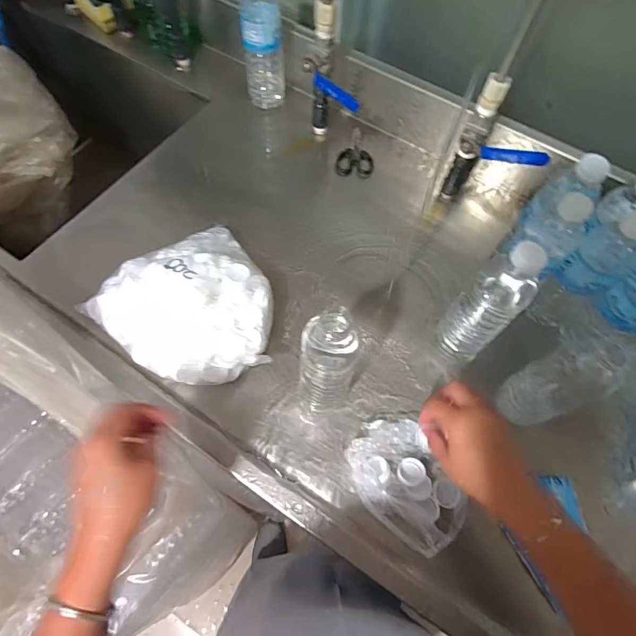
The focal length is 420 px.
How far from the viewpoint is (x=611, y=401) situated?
21.14 inches

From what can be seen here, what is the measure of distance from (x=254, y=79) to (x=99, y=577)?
74.1 cm

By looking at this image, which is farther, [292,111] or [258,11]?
[292,111]

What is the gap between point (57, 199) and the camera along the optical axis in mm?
907

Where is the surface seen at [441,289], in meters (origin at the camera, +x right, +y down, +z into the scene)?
(0.177, -0.041, 0.601)

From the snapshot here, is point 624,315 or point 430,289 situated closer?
point 624,315

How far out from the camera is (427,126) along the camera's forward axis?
698 mm

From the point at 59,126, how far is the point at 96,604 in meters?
0.86

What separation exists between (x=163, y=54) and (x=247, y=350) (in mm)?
683

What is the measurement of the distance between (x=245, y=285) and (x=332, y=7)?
0.39 m

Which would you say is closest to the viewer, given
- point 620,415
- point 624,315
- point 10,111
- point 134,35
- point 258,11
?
point 624,315

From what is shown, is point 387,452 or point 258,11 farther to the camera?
point 258,11

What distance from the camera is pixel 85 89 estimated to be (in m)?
1.05

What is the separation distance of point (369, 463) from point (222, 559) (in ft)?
2.95

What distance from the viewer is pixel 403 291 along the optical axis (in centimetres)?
60.7

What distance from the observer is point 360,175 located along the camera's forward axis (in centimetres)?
70.5

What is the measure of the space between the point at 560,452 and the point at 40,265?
2.405 ft

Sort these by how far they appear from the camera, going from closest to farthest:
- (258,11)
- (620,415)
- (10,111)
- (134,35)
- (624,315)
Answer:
(624,315), (620,415), (258,11), (10,111), (134,35)

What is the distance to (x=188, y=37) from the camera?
31.31 inches

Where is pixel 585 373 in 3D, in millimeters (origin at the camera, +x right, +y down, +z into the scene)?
(249, 51, 389)

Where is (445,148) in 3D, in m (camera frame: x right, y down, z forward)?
(0.212, -0.282, 0.696)

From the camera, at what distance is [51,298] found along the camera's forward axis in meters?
0.58

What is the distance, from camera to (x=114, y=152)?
1.18m
